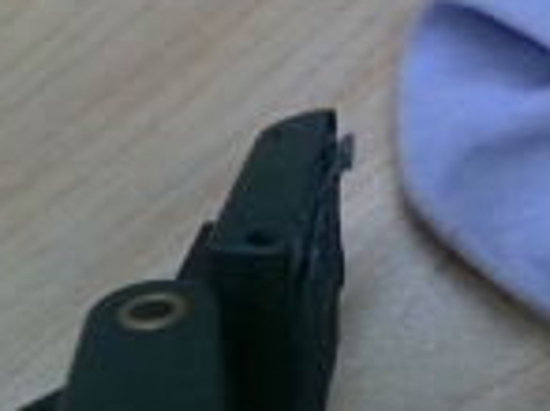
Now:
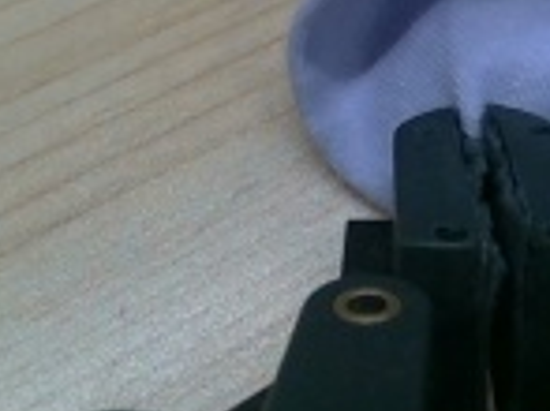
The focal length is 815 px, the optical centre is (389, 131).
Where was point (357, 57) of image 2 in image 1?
moved
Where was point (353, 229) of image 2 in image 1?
on the gripper
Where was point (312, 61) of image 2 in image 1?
moved
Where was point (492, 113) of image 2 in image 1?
on the gripper
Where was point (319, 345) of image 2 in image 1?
on the gripper
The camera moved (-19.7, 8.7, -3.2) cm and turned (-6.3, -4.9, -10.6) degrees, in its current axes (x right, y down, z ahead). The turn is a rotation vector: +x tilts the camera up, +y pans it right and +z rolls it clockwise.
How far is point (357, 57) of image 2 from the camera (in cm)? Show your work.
Same point in image 1: it moved, so can't triangulate
Estimated depth ≈ 10.4 cm
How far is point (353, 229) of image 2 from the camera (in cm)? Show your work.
Same point in image 1: it moves with the camera, so can't triangulate
Estimated depth ≈ 9.0 cm
